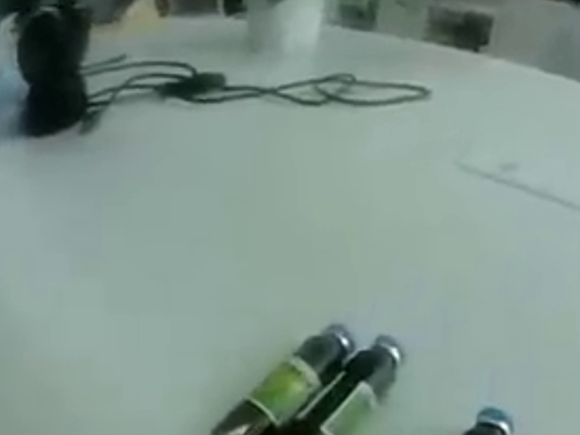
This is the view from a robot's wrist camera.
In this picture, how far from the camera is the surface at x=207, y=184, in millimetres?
325 millimetres.
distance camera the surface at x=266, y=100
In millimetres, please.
506 millimetres.
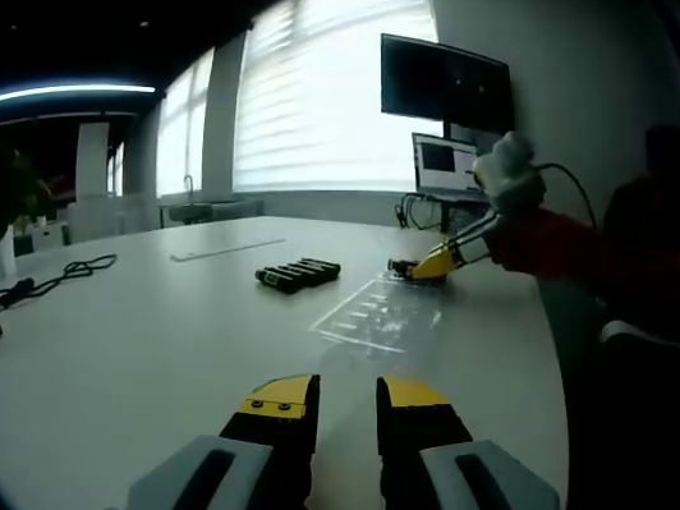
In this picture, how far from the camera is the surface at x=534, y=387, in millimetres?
142 millimetres.
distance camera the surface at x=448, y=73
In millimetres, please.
930 millimetres.
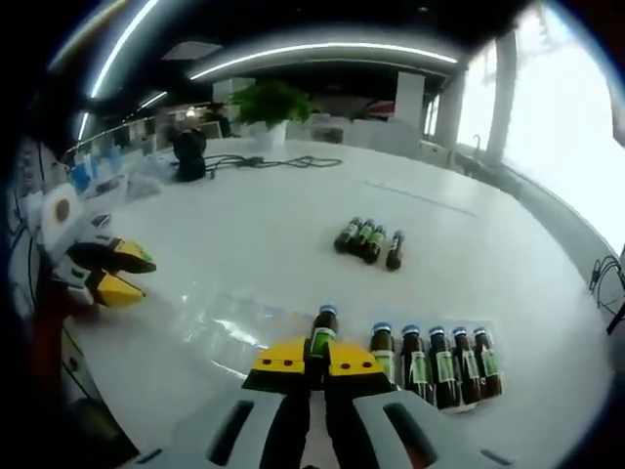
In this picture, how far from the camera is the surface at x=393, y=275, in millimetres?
218 millimetres.
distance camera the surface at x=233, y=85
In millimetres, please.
3778 millimetres.
